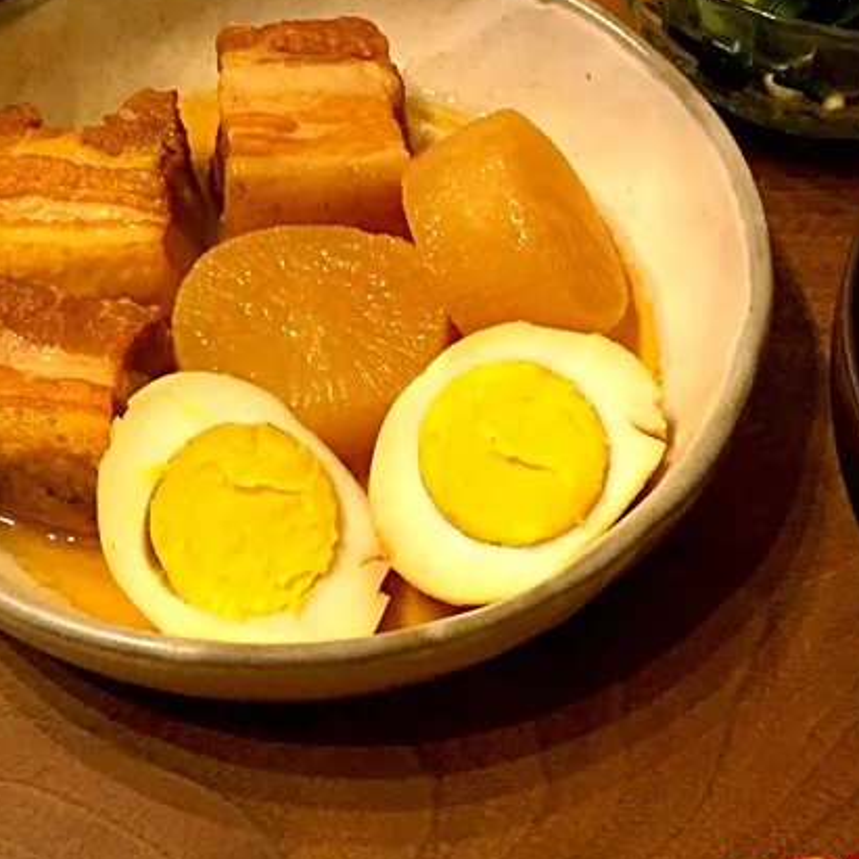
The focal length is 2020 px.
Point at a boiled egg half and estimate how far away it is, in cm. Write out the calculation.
Pixel: (513, 458)
Opposite edges: (389, 556), (640, 360)
Size in the image = √((640 − 389)² + (556 − 360)²) = 318 px
Real size ≈ 5.5 cm
Distance from the camera = focal length × real size / size in the image = 2020 × 5.5 / 318 = 34.9 cm
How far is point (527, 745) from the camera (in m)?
0.335
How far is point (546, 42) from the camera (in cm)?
40.7
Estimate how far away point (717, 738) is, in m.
0.336
